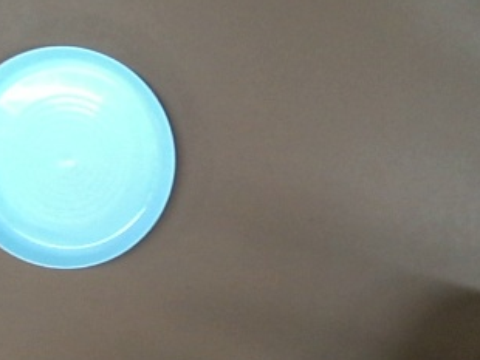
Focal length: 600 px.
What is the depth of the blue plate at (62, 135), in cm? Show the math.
True size: about 18.5 cm
Opposite edges: (63, 47), (63, 268)
Size in pixels = 268 - 47 = 221 px
Distance = focal length * true size / size in pixels = 600 * 18.5 / 221 = 50.2 cm
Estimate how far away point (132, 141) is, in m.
0.51
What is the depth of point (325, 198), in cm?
52.8
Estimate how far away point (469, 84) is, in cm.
51.4
